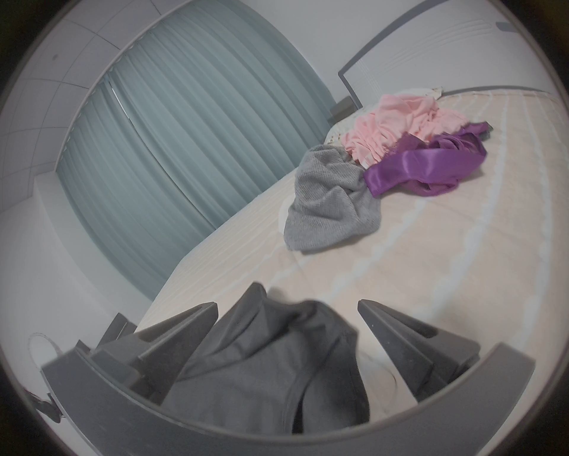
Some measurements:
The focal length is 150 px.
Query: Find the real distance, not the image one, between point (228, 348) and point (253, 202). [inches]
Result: Around 36.0 inches.
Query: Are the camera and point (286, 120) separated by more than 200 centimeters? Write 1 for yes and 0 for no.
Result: 0
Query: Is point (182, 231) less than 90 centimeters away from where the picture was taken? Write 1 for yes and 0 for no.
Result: 0
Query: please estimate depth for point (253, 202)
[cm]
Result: Around 98.6 centimeters.
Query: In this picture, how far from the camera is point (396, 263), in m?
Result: Around 0.123 meters.
